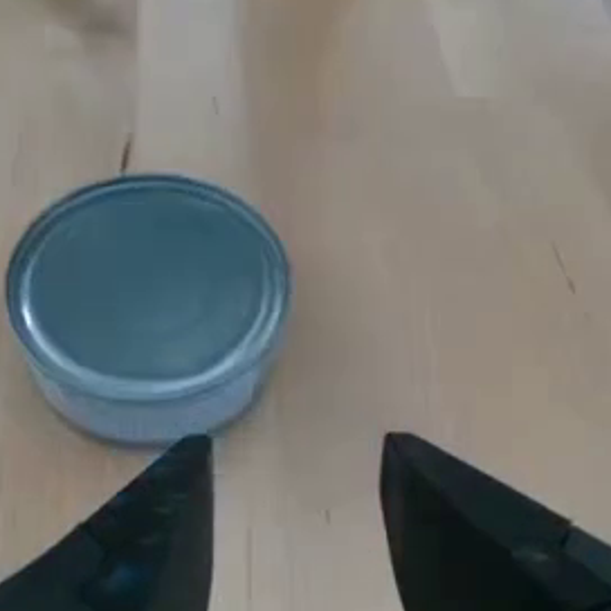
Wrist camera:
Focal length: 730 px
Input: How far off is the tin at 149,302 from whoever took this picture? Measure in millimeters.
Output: 211 millimeters
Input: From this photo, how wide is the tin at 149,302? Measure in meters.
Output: 0.081 meters
